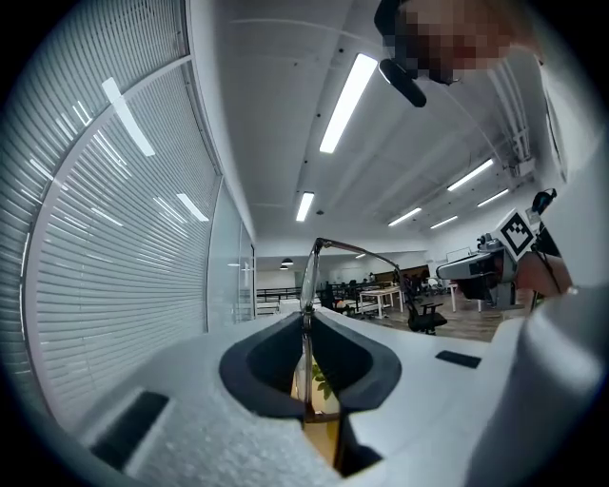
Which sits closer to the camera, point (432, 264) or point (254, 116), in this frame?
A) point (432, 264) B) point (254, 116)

B) point (254, 116)

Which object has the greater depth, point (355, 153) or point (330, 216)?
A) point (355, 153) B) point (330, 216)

B) point (330, 216)

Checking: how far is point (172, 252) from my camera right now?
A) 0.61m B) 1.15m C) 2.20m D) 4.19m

A) 0.61m

